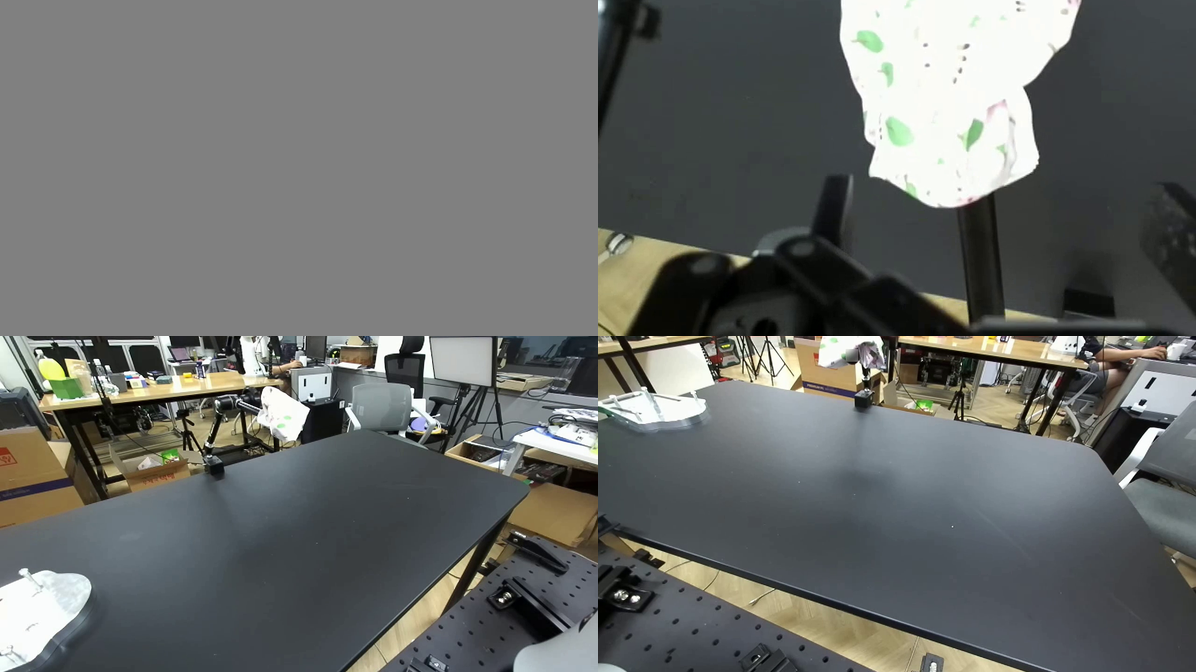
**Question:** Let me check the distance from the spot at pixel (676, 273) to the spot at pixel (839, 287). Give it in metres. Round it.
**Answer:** 0.03

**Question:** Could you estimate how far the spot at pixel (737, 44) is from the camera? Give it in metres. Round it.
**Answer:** 0.54

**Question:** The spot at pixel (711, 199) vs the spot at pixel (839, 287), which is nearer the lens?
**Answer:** spot at pixel (839, 287)

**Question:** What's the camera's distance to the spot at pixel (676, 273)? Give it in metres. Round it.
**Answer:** 0.11

